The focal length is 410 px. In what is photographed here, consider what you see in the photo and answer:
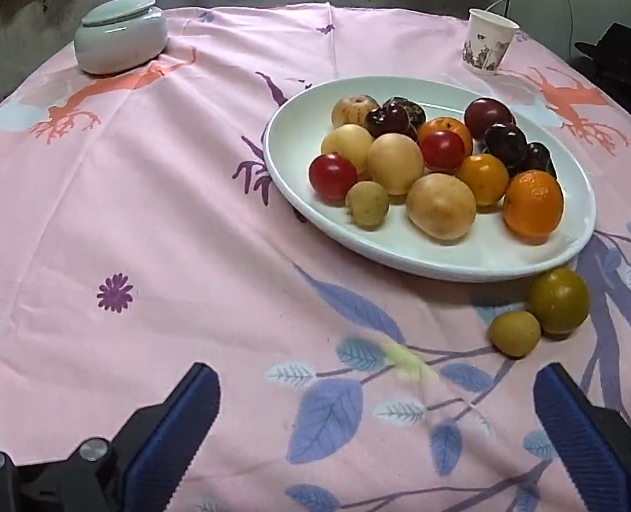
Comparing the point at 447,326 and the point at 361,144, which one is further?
the point at 361,144

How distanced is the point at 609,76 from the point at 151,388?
144.5 cm

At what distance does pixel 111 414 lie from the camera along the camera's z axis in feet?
0.567

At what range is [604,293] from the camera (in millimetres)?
231

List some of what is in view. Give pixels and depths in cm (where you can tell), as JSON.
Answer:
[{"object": "white oval plate", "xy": [408, 253]}, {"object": "paper cup", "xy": [490, 42], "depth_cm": 44.8}, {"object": "green-yellow round fruit", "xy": [559, 300], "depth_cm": 19.3}, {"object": "pink leaf-print cloth", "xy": [109, 201], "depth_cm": 27.9}, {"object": "pale lidded jar", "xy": [120, 34], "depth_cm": 42.4}]

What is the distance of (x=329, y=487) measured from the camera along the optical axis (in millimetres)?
155

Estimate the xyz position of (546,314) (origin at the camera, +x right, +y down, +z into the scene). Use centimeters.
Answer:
(12.6, 3.3, 19.7)

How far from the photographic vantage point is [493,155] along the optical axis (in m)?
0.265

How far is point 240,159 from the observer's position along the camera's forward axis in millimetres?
305

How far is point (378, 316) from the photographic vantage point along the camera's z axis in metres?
0.220

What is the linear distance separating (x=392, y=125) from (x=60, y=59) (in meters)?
0.559

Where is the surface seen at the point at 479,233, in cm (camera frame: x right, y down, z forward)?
(11.1, -1.5, 26.1)

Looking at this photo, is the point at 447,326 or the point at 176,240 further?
the point at 176,240

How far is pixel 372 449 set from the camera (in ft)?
0.548

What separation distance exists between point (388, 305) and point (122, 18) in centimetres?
48.5

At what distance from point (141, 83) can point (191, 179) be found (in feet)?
0.754

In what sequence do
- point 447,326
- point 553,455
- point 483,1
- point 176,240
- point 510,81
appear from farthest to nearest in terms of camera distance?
point 483,1 > point 510,81 > point 176,240 > point 447,326 > point 553,455

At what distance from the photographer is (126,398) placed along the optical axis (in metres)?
0.180
